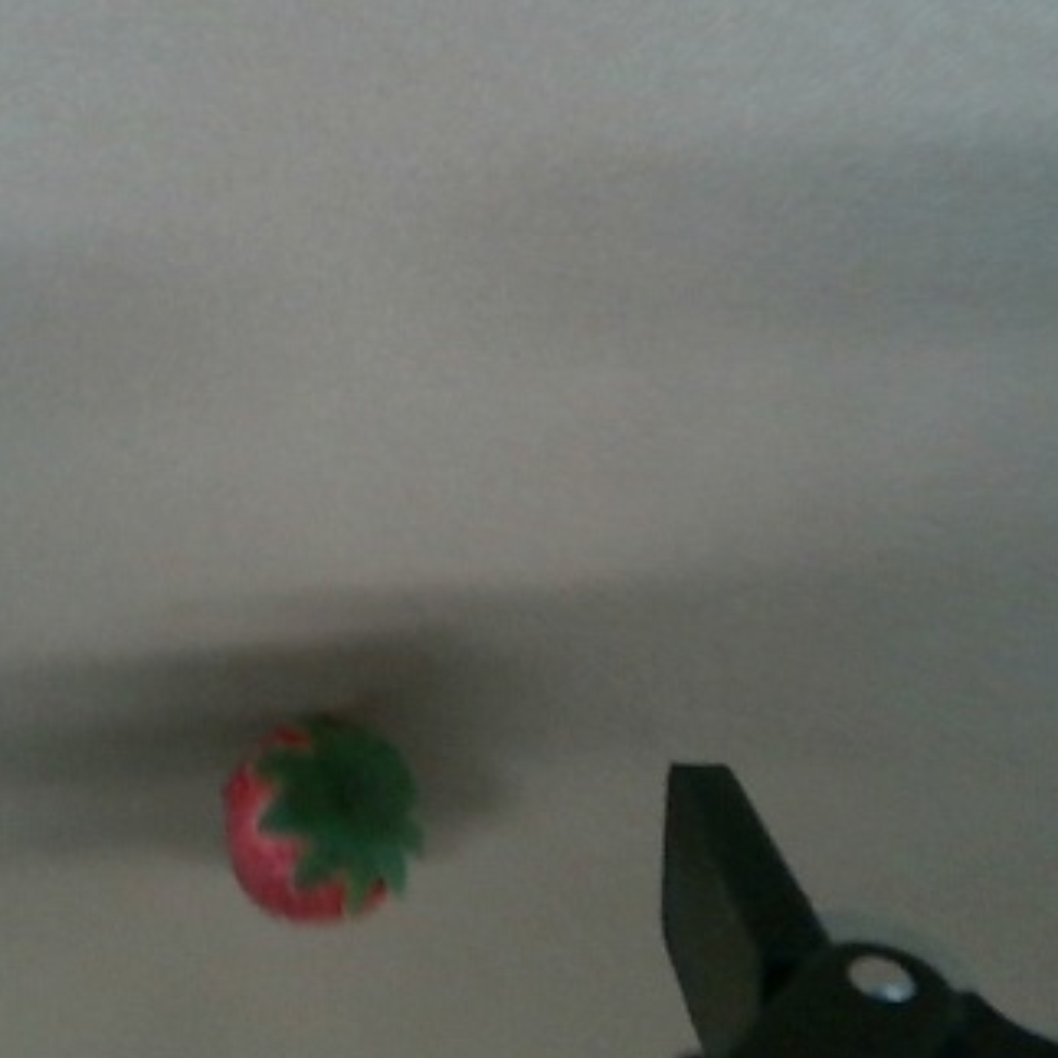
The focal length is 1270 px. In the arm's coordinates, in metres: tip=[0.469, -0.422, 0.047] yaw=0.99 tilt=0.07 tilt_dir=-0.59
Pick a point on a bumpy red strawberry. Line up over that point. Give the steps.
Bumpy red strawberry: at (322, 830)
Where the gripper would land: (314, 663)
Gap right in the picture ≈ 0.002 m
Gap up in the picture ≈ -0.017 m
Picture right, in the arm's axes = (cos(yaw), sin(yaw)) = (cos(0.99), sin(0.99)) = (0.549, 0.836)
Picture up, in the arm's axes = (-sin(yaw), cos(yaw)) = (-0.836, 0.549)
Move = gap right × picture right + gap up × picture up = 0.002 × (0.549, 0.836) + (-0.017) × (-0.836, 0.549) = (0.015, -0.008) m
New position = tip + move = (0.469, -0.422) + (0.015, -0.008) = (0.484, -0.430) m
Distance to move = √(0.015² + (-0.008)²) = 0.017 m
Already lined up (within 0.02 m)? 0.017 < 0.02, so yes
